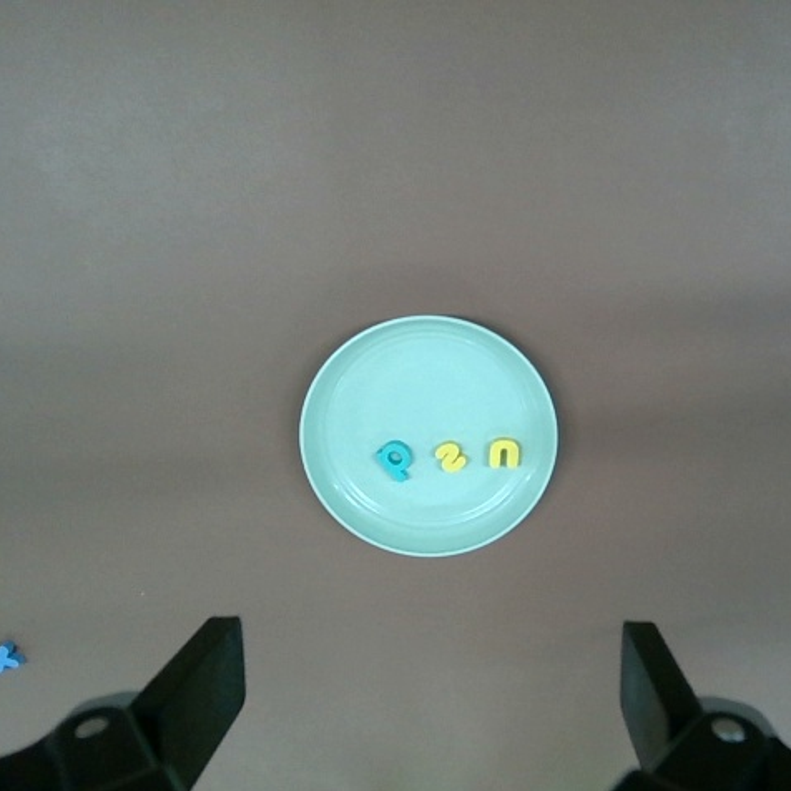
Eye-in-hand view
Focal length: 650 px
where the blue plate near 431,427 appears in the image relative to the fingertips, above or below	Above
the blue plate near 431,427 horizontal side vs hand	Left
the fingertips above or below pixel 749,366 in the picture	Below
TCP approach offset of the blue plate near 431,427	35 cm
